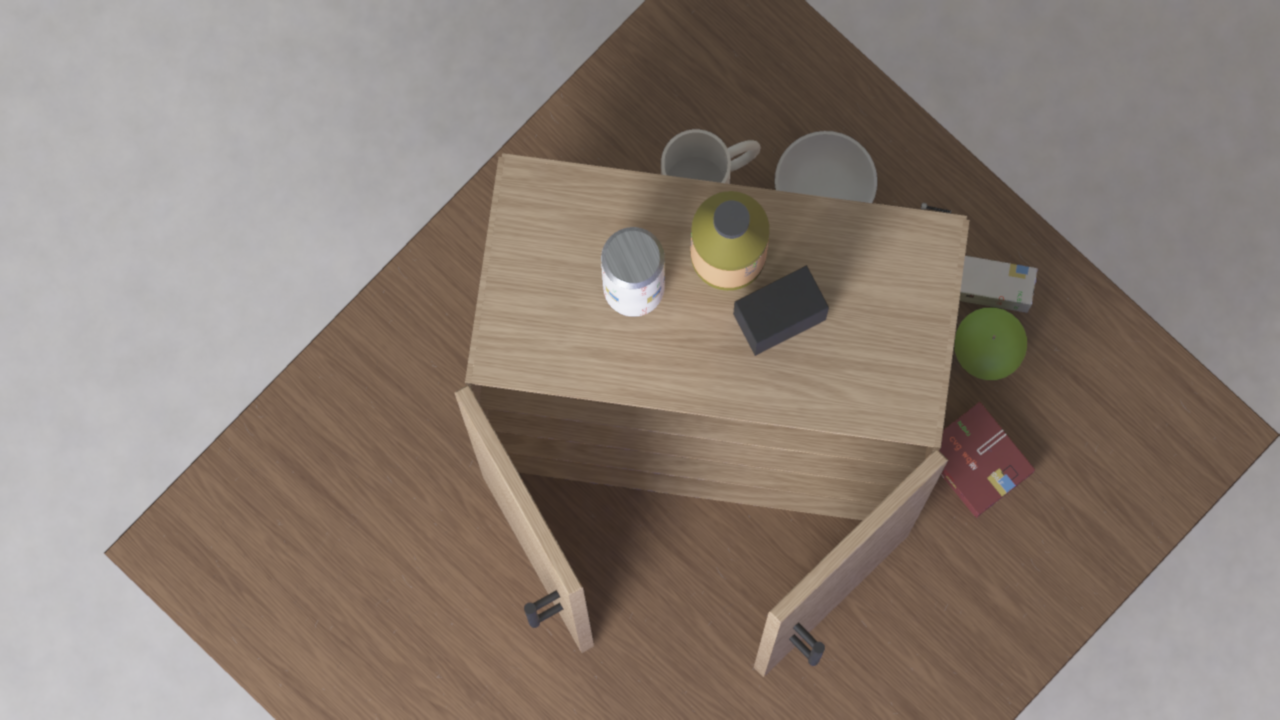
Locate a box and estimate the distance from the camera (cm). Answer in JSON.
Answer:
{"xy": [780, 310], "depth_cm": 320.3}

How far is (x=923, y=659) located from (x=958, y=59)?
126.9 centimetres

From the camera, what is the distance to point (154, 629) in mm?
4703

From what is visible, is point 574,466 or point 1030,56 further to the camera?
point 1030,56

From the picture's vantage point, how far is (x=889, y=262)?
3274mm

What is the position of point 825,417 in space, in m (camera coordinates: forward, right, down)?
(3.251, 0.160, 0.050)

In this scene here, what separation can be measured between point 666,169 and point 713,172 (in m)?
0.057

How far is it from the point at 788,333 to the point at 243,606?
31.51 inches

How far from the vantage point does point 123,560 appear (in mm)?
3780

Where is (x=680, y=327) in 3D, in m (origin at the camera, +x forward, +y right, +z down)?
(3.265, 0.035, -0.028)

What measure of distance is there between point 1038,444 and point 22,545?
1.506 m

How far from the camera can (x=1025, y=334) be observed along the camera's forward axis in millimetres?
3772

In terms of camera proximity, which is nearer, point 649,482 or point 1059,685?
point 649,482

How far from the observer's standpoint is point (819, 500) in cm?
378.1

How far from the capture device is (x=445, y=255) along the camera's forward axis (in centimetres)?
383.1

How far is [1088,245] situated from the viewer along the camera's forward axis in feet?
15.679

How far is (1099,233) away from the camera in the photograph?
15.688 feet
